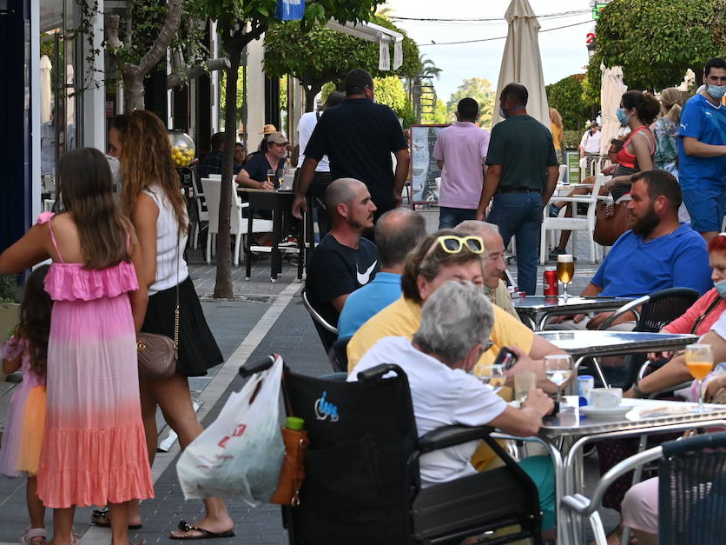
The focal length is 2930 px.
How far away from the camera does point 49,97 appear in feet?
91.4

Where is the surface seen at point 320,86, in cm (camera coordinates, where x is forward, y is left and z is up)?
(7068, 102, 449)

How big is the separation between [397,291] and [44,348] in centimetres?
142

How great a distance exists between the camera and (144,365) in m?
12.0

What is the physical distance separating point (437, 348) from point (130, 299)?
3490mm

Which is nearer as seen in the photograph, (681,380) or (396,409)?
(396,409)

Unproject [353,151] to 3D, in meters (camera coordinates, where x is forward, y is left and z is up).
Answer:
(21.06, 0.07, 0.87)

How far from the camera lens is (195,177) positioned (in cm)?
3463

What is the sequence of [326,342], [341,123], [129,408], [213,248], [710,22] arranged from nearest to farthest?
[129,408] → [326,342] → [341,123] → [213,248] → [710,22]

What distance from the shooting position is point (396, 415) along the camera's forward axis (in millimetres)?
7993

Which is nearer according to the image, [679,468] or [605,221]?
[679,468]

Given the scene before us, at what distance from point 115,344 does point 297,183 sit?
37.2ft

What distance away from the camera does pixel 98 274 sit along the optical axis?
1112 cm

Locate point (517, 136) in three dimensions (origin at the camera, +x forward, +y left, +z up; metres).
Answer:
(22.57, -1.19, 1.05)

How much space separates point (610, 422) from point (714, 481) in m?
1.25

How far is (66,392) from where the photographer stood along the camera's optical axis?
11248 mm

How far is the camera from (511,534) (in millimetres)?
8559

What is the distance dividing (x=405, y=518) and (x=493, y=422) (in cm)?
47

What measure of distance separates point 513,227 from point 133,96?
10.8 feet

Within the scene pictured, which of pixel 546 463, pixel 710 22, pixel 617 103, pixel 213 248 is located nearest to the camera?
pixel 546 463

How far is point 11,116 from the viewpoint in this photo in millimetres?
23721

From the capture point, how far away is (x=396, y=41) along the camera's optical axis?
140 ft

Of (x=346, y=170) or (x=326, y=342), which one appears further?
(x=346, y=170)
